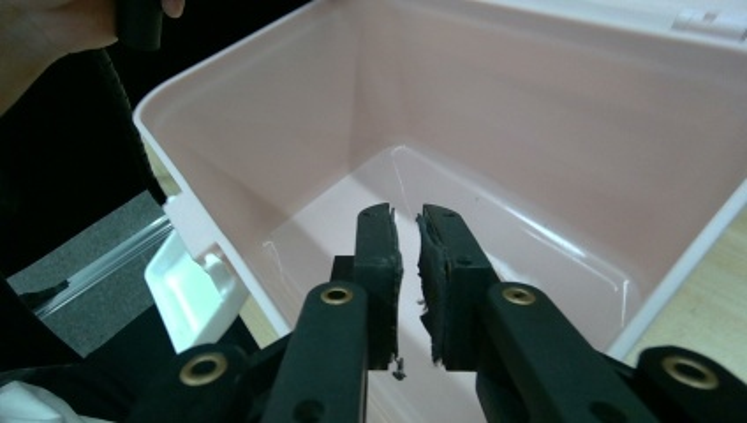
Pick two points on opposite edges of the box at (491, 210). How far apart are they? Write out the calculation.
Real span ≈ 15.7 cm
Endpoints: (166, 210), (737, 210)
Span in the image = 737 - 166 = 571 px
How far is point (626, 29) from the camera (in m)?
0.135
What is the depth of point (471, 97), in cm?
22.1
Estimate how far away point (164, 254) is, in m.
0.146
